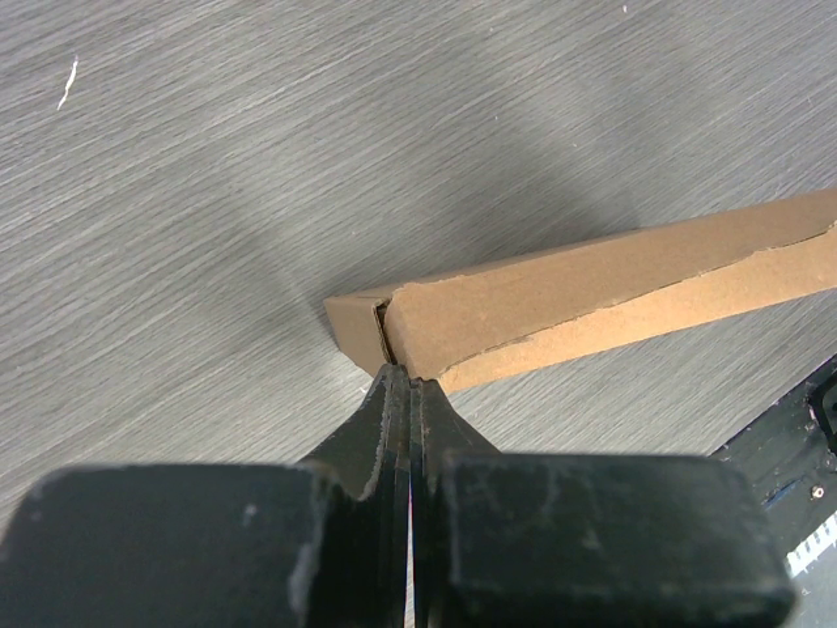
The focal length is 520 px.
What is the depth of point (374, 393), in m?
0.12
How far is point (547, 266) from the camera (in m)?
0.16
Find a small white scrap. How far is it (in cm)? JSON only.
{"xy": [71, 79], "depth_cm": 23.3}
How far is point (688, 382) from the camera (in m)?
0.34
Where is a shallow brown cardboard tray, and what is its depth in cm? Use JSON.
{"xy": [475, 326], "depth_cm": 14.7}
